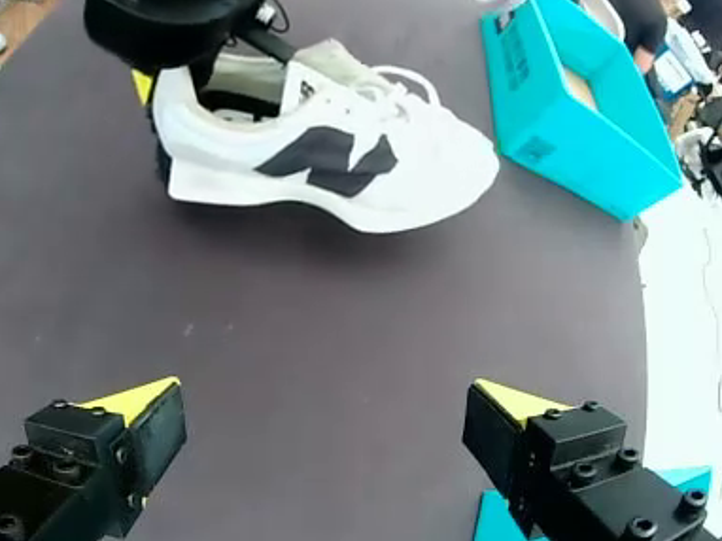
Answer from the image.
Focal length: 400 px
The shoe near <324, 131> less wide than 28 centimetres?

yes

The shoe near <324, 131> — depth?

25.8 centimetres

